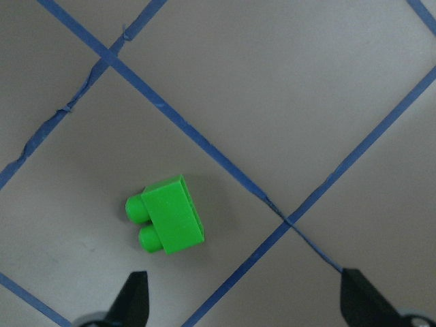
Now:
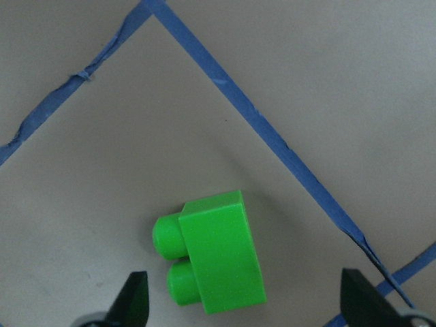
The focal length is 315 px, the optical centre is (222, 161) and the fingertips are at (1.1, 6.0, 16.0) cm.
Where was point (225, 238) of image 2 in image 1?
[173, 205]
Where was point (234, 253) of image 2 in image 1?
[180, 214]
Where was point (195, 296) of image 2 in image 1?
[159, 245]
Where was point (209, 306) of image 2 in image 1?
[168, 250]
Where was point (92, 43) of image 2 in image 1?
[70, 87]
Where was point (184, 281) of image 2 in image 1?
[150, 236]
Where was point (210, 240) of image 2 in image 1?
[163, 207]
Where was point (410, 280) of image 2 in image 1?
[300, 219]
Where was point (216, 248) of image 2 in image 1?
[168, 212]
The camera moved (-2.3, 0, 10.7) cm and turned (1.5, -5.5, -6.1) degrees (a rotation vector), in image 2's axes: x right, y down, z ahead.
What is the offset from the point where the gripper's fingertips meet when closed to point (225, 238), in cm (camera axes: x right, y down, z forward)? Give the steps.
In image 1: (173, 205)
Lens distortion: small
Without the rotation = (173, 205) rotated by (-1.5, 5.5, 6.1) degrees = (199, 209)
Disparity in y = 209 - 238 = -29 px
Pixels from centre = 209 - 161 = 48 px
Depth = (focal length * move down - pixels from centre * move ahead) / disparity = (315 * 0 - 48 * 10.7) / (-29) = (0 - 513.6) / (-29) = -513.6 / (-29) = 17.7 cm
Right of the camera = (x - centre x) * depth / focal length = (225 - 222) * 17.7 / 315 = 0.2 cm
Down from the camera = (y - centre y) * depth / focal length = (238 - 161) * 17.7 / 315 = 4.3 cm
From the fingertips = (right, down, depth) - fingertips = (0.2, 4.3, 17.7) - (1.1, 6.0, 16.0) = (-0.9, -1.7, 1.7) cm
Between the fingers? no
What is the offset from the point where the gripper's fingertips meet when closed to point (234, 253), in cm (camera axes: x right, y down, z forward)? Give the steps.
In image 1: (180, 214)
Lens distortion: small
Without the rotation = (180, 214) rotated by (-1.5, 5.5, 6.1) degrees = (205, 219)
Disparity in y = 219 - 253 = -34 px
Pixels from centre = 219 - 161 = 58 px
Depth = (focal length * move down - pixels from centre * move ahead) / disparity = (315 * 0 - 58 * 10.7) / (-34) = (0 - 620.6) / (-34) = -620.6 / (-34) = 18.3 cm
Right of the camera = (x - centre x) * depth / focal length = (234 - 222) * 18.3 / 315 = 0.7 cm
Down from the camera = (y - centre y) * depth / focal length = (253 - 161) * 18.3 / 315 = 5.3 cm
From the fingertips = (right, down, depth) - fingertips = (0.7, 5.3, 18.3) - (1.1, 6.0, 16.0) = (-0.4, -0.7, 2.3) cm
Between the fingers? no
